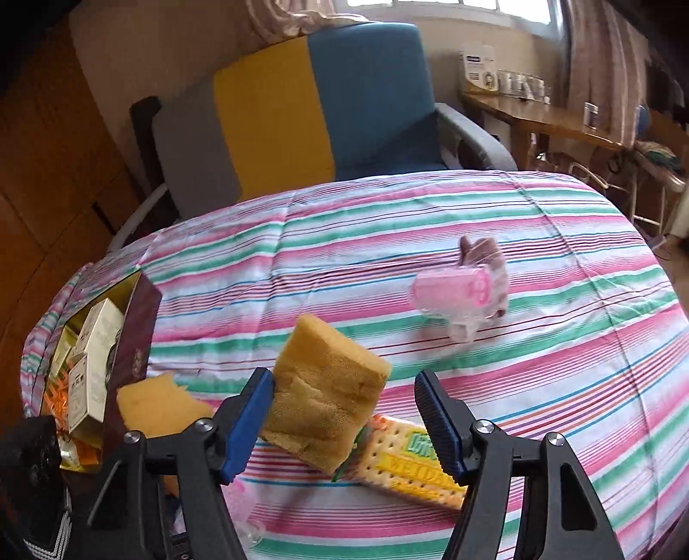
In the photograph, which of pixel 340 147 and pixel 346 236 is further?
pixel 340 147

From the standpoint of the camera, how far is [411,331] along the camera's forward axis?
211 millimetres

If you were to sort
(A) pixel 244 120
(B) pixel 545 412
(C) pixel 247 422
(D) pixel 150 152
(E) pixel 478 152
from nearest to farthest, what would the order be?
(C) pixel 247 422 < (B) pixel 545 412 < (E) pixel 478 152 < (A) pixel 244 120 < (D) pixel 150 152

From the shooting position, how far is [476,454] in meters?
0.061

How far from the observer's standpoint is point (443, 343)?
19.8 centimetres

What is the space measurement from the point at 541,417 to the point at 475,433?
0.133m

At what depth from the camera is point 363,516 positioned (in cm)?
12.8

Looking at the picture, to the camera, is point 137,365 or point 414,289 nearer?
point 414,289

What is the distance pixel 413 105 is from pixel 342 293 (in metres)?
0.768

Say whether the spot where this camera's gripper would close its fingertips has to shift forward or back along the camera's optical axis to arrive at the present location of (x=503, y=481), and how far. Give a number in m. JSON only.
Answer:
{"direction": "back", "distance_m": 0.083}

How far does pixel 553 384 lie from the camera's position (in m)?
0.149

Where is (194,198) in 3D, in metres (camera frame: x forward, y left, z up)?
(0.931, 0.631, 0.441)

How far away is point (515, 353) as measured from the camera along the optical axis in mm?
175

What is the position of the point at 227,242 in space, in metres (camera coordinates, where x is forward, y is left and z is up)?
(0.355, 0.170, 0.087)

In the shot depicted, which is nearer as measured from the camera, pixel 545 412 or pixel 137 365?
pixel 545 412

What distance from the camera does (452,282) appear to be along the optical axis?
166mm

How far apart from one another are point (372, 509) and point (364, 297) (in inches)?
6.95

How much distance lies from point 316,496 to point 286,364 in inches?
4.06

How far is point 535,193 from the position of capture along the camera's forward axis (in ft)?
0.941

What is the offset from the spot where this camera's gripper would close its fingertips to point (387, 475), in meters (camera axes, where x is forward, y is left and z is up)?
(0.001, -0.024, -0.065)

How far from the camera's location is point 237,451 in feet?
0.221

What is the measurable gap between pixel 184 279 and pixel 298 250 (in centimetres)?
17.6

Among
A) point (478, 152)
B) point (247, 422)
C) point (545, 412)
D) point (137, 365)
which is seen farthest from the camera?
point (478, 152)

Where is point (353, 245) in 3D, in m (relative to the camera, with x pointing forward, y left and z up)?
(0.291, -0.011, 0.063)

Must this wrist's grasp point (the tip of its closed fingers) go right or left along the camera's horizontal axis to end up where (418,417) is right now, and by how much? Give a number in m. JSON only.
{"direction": "right", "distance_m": 0.050}

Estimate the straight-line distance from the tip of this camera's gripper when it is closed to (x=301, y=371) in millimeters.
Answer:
24

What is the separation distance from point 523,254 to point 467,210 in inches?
3.66
